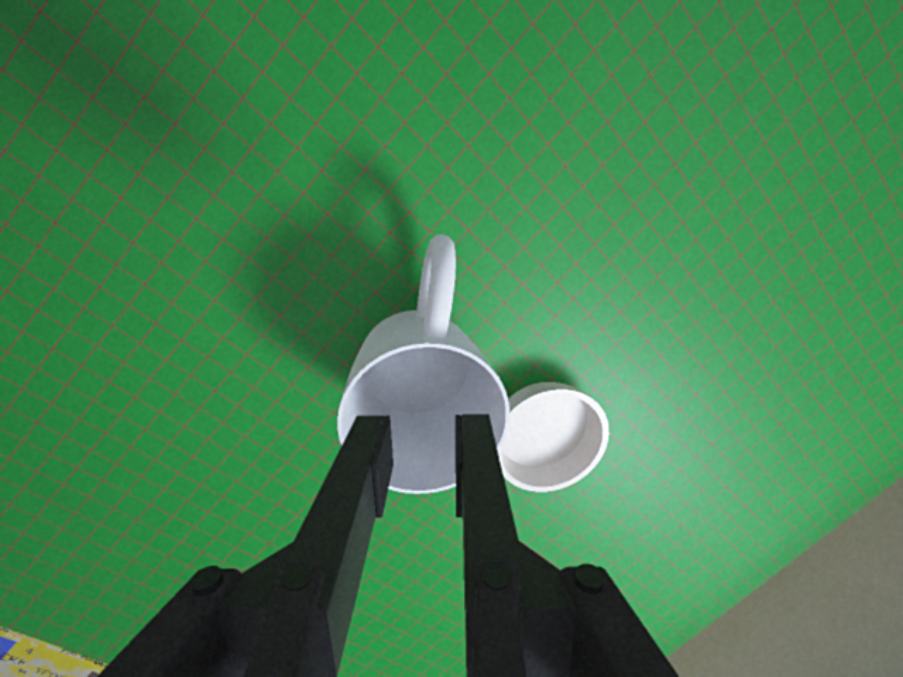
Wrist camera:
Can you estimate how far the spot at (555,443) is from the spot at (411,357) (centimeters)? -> 10.8
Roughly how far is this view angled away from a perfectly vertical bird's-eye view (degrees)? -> 22
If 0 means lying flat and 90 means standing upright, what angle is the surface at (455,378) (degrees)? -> 0
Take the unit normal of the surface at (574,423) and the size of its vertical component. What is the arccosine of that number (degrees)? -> 0
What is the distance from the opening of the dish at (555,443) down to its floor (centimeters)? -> 1.6
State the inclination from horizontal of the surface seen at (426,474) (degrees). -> 88
